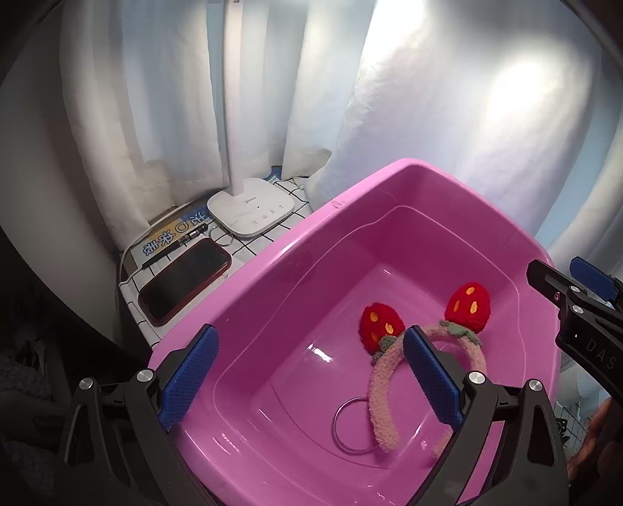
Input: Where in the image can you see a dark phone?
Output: (185, 286)
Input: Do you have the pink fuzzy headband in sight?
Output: Yes.
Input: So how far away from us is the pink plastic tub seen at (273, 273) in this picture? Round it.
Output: 15 cm.
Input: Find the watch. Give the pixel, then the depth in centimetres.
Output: The camera can't see the watch from here.
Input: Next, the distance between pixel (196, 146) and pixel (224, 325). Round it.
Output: 33 cm.
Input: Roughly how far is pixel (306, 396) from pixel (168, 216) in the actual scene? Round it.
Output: 40 cm.
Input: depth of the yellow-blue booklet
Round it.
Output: 37 cm.
